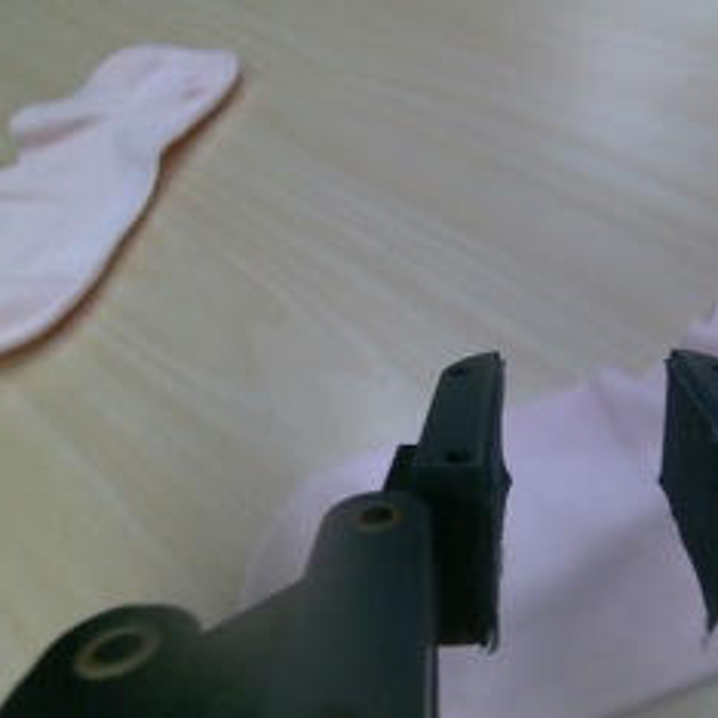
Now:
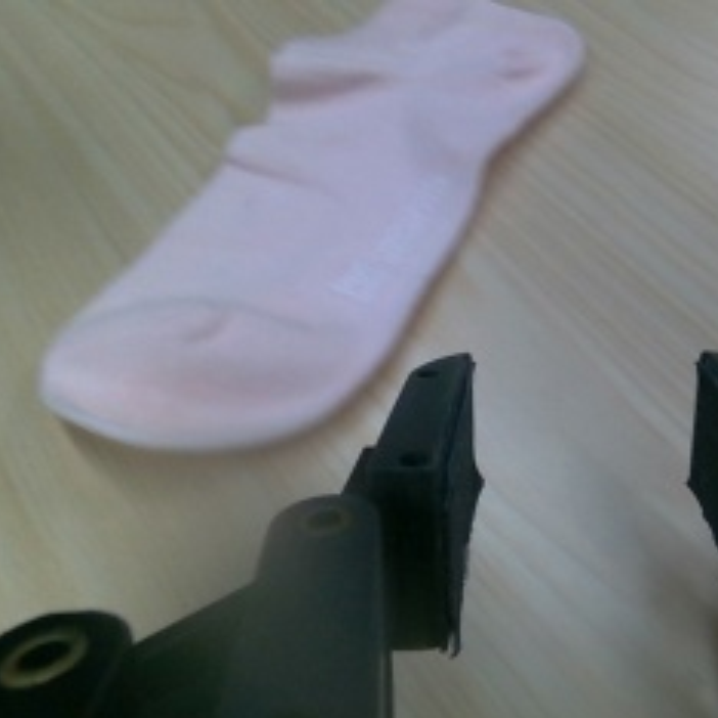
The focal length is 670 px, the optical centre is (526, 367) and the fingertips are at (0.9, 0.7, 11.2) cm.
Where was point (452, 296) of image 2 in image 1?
[143, 244]
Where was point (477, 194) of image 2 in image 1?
[157, 176]
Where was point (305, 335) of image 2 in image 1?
[35, 288]
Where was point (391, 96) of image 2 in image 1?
[105, 128]
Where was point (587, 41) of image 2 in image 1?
[243, 59]
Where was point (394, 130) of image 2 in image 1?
[105, 149]
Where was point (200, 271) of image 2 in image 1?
out of view
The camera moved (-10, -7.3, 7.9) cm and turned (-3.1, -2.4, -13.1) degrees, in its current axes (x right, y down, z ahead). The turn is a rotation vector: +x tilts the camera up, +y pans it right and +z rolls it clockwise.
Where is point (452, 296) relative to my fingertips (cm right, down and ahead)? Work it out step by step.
Match in image 1: (143, 244)
Lens distortion: small
Without the rotation = (143, 244) rotated by (3.1, 2.4, 13.1) degrees = (215, 129)
Disparity in x = 215 − 452 = -237 px
Pixels from centre = 215 − 526 = -311 px
Depth = (focal length × move right − pixels from centre × move ahead) / disparity = (670 × (-10) − (-311) × 7.9) / (-237) = (-6700 − (-2456.9)) / (-237) = -4243.1 / (-237) = 17.9 cm
Right of the camera = (x − centre x) × depth / focal length = (452 − 526) × 17.9 / 670 = -2.0 cm
Down from the camera = (y − centre y) × depth / focal length = (296 − 367) × 17.9 / 670 = -1.9 cm
Offset = (right, down, depth) − fingertips = (-2.0, -1.9, 17.9) − (0.9, 0.7, 11.2) = (-2.9, -2.6, 6.7) cm
Would the fingertips close on that exact spot? no
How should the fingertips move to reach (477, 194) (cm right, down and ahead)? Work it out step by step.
Match in image 1: (157, 176)
Lens distortion: small
Without the rotation = (157, 176) rotated by (3.1, 2.4, 13.1) degrees = (242, 65)
Disparity in x = 242 − 477 = -235 px
Pixels from centre = 242 − 526 = -284 px
Depth = (focal length × move right − pixels from centre × move ahead) / disparity = (670 × (-10) − (-284) × 7.9) / (-235) = (-6700 − (-2243.6)) / (-235) = -4456.4 / (-235) = 19.0 cm
Right of the camera = (x − centre x) × depth / focal length = (477 − 526) × 19.0 / 670 = -1.4 cm
Down from the camera = (y − centre y) × depth / focal length = (194 − 367) × 19.0 / 670 = -4.9 cm
Offset = (right, down, depth) − fingertips = (-1.4, -4.9, 19.0) − (0.9, 0.7, 11.2) = (-2.3, -5.6, 7.8) cm
Would the fingertips close on that exact spot? no
